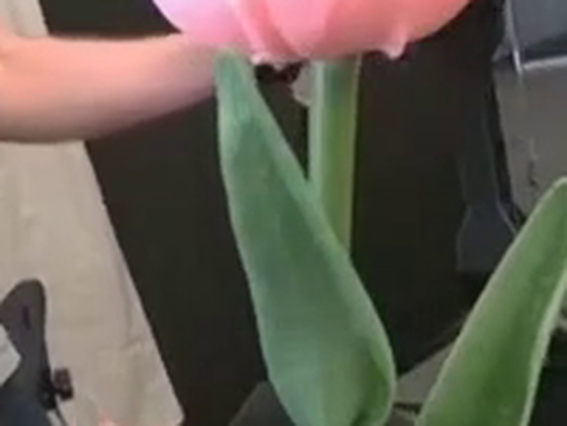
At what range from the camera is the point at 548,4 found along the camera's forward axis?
4.759m

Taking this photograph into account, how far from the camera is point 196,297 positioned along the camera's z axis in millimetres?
2457

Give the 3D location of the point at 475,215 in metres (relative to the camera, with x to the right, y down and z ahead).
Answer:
(0.192, 0.004, 0.931)

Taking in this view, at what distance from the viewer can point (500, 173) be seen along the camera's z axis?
0.917 metres

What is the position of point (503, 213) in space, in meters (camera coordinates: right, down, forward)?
(0.218, 0.001, 0.920)

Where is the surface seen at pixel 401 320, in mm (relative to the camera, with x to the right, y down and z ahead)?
(387, 356, 3019)

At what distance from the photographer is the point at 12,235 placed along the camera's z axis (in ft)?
6.809

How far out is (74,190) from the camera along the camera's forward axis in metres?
2.188

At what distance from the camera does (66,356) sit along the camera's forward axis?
7.164ft

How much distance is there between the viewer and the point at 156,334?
7.761 feet

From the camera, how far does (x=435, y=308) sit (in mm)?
3135

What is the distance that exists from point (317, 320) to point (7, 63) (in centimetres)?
67.6

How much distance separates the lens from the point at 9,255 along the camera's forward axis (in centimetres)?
207.0
